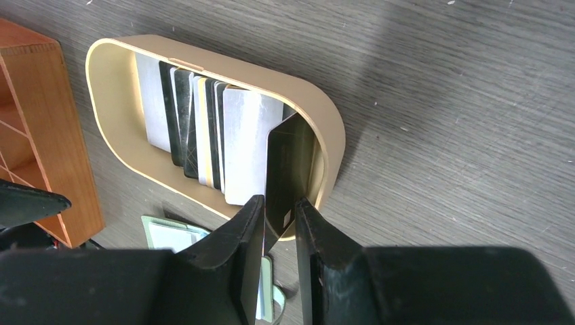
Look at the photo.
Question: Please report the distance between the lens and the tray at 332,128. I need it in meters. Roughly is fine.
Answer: Estimated at 0.16 m.

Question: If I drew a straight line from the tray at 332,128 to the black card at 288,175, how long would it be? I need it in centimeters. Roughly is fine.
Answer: The distance is about 4 cm.

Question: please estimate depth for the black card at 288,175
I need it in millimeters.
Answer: Approximately 155 mm.

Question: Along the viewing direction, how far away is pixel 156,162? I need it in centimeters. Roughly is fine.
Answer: It's roughly 25 cm from the lens.

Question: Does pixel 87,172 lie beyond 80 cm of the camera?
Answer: no

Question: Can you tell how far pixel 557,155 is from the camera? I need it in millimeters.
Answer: Depth: 139 mm.

